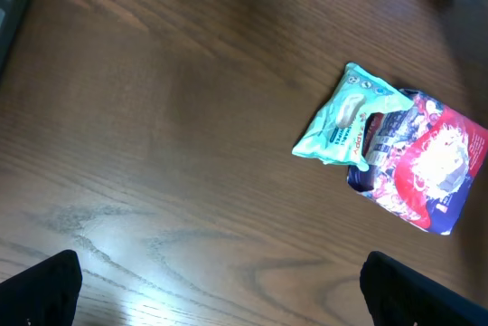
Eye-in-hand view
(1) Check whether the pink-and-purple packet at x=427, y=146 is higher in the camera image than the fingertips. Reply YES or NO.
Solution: YES.
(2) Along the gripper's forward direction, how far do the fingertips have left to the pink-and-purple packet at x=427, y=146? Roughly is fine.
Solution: 8 in.
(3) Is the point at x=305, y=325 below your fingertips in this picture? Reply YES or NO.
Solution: YES.
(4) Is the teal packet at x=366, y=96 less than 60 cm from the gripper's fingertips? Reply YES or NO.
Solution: YES.
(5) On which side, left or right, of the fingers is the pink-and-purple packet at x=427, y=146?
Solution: Right.
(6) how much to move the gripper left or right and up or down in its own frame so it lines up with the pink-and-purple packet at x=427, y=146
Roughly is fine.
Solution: Right: 9 in and down: 2 in.
